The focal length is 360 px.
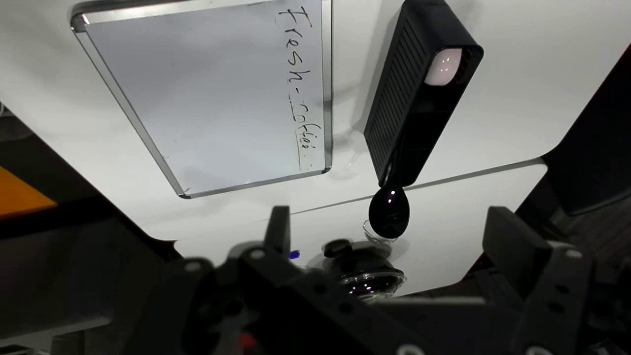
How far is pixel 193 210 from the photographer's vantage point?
2.257 feet

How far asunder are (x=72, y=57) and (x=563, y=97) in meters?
0.748

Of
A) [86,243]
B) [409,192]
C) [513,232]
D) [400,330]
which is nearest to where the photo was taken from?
[400,330]

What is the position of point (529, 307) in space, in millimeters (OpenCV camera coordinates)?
(50, 31, 86)

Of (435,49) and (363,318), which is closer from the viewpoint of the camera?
(363,318)

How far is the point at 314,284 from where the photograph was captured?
3.68 inches

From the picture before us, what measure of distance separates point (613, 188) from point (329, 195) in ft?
2.178

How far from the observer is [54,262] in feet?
4.778

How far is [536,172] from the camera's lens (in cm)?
85.2

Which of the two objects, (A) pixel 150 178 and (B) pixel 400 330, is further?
(A) pixel 150 178

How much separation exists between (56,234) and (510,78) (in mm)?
1761

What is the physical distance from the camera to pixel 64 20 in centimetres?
37.1

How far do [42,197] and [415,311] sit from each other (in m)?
1.899

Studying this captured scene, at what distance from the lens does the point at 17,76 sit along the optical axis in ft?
1.339

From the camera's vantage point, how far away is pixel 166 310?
9.0 cm

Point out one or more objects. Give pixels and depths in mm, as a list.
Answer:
- black spoon (389, 212): 463 mm

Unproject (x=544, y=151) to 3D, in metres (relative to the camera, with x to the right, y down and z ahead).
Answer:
(0.488, -0.060, 0.781)

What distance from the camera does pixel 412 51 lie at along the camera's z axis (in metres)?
0.405
